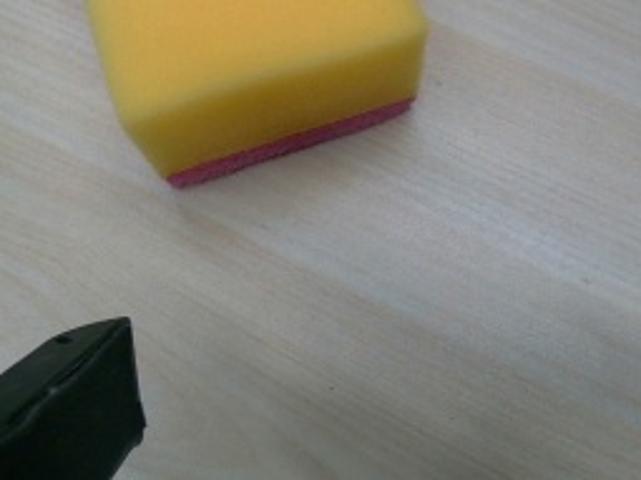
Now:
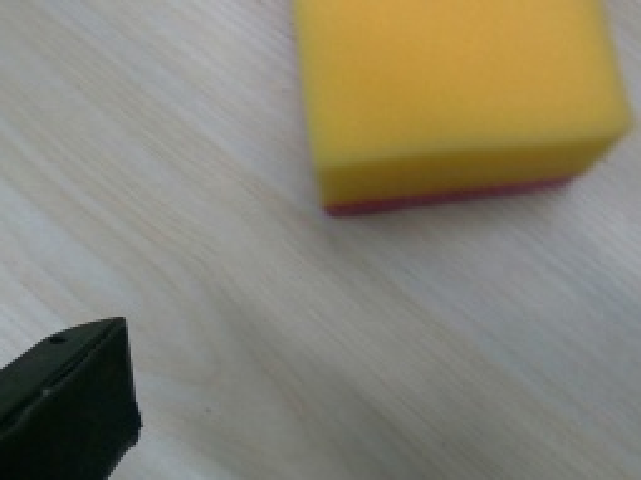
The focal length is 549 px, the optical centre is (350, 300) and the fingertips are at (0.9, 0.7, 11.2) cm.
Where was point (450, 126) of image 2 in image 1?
[249, 58]
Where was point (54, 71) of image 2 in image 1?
out of view
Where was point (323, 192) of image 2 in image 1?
[152, 157]
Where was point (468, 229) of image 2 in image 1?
[318, 174]
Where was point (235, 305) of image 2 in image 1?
[96, 295]
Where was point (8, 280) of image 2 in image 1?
out of view
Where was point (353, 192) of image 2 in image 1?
[183, 152]
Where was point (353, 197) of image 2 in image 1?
[187, 159]
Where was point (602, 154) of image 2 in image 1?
[423, 69]
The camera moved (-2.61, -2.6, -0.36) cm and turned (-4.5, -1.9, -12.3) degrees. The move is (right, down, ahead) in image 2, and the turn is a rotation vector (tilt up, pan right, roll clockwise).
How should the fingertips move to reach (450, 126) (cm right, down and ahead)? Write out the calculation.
Same point in image 1: (249, 58)
Lens distortion: small
Corrected for the turn = (249, 58) rotated by (4.5, 1.9, 12.3) degrees = (324, -9)
Shift in y = -9 − 126 = -135 px
Pixels from centre = -9 − 300 = -309 px
Depth = (focal length × move down − pixels from centre × move ahead) / shift = (549 × (-2.6) − (-309) × (-0.36)) / (-135) = (-1427.4 − 111.24) / (-135) = -1538.64 / (-135) = 11.4 cm
Right of the camera = (x − centre x) × depth / focal length = (450 − 350) × 11.4 / 549 = 2.1 cm
Down from the camera = (y − centre y) × depth / focal length = (126 − 300) × 11.4 / 549 = -3.6 cm
From the fingertips = (right, down, depth) − fingertips = (2.1, -3.6, 11.4) − (0.9, 0.7, 11.2) = (1.2, -4.3, 0.2) cm
If I closed now, would that point be between the fingertips? no
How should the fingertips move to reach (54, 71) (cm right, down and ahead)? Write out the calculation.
Same point in image 1: out of view, so can't triangulate
Depth ≈ 15.0 cm
Right of the camera = (x − centre x) × depth / focal length = (54 − 350) × 15.0 / 549 = -8.1 cm
Down from the camera = (y − centre y) × depth / focal length = (71 − 300) × 15.0 / 549 = -6.3 cm
From the fingertips = (right, down, depth) − fingertips = (-8.1, -6.3, 15.0) − (0.9, 0.7, 11.2) = (-9.0, -7.0, 3.8) cm
If I closed now, would that point be between the fingertips? no
